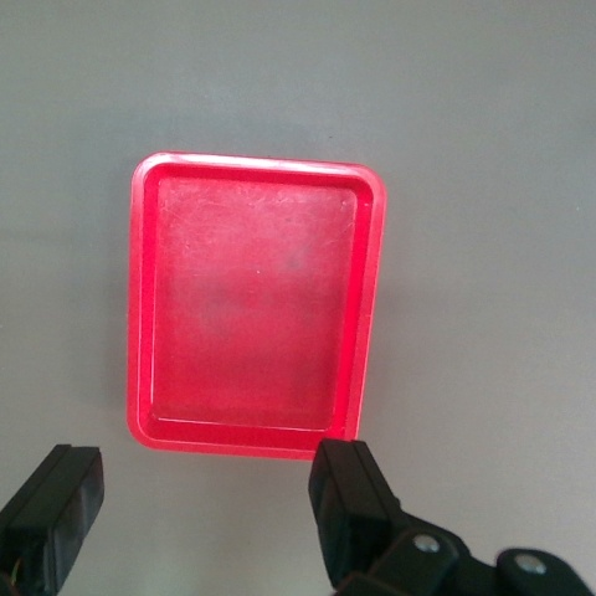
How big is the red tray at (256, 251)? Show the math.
True size ~ 33.0 cm
Edges: (241, 453), (260, 160)
Size in the image = sqrt((260 - 241)**2 + (453 - 160)**2) = 294 px
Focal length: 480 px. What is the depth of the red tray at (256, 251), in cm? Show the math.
Depth = focal length * true size / size in the image = 480 * 33.0 / 294 = 53.9 cm
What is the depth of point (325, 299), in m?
0.546
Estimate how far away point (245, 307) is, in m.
0.550
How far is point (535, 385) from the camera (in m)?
0.560
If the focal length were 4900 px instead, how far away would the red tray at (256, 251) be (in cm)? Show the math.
Depth = focal length * true size / size in the image = 4900 * 33.0 / 294 = 550.0 cm
